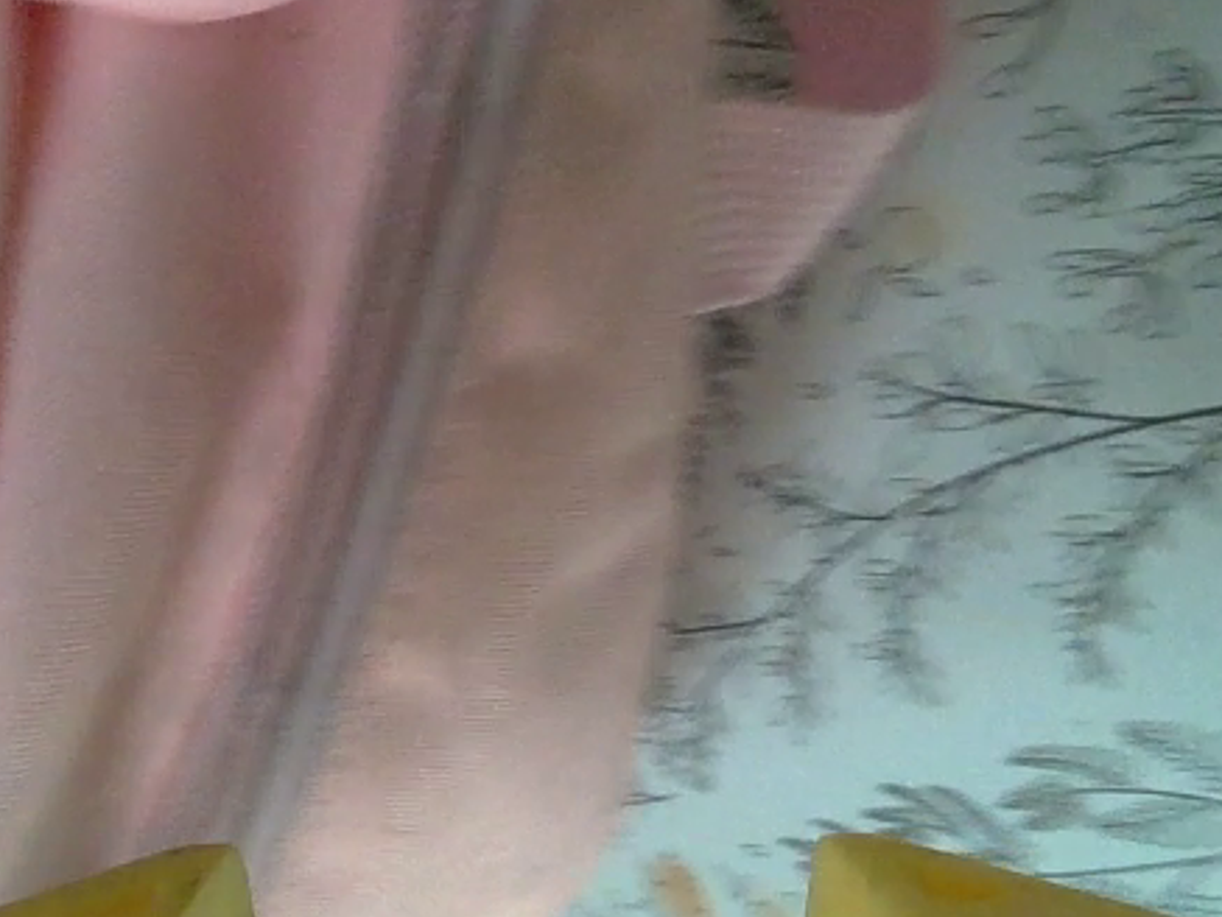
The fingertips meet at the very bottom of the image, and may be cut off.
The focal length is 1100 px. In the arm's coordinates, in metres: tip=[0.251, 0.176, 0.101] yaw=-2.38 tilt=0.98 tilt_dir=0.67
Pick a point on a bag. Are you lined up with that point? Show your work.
Bag: pixel (183, 225)
Going straight down, the gripper lands at: (1091, 606)
Offset right in the picture ≈ -0.050 m
Offset up in the picture ≈ 0.052 m
Picture right, in the arm's axes = (cos(yaw), sin(yaw)) = (cos(-2.38), sin(-2.38)) = (-0.724, -0.690)
Picture up, in the arm's axes = (-sin(yaw), cos(yaw)) = (0.690, -0.724)
Move = offset right · picture right + offset up · picture up = -0.050 · (-0.724, -0.690) + 0.052 · (0.690, -0.724) = (0.072, -0.003) m
New position = tip + move = (0.251, 0.176) + (0.072, -0.003) = (0.323, 0.173) m
Distance to move = √(0.072² + (-0.003)²) = 0.072 m
Lined up (within 0.02 m)? 0.072 ≥ 0.02, so no
